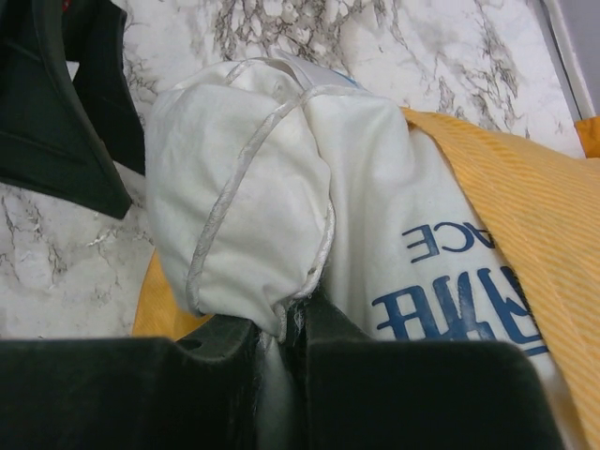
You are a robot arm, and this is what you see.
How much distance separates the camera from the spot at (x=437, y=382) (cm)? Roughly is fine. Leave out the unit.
3
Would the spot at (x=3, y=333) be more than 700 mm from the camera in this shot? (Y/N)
N
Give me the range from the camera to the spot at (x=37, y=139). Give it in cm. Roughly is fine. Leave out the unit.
18
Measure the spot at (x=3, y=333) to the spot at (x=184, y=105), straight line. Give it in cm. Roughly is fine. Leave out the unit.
31
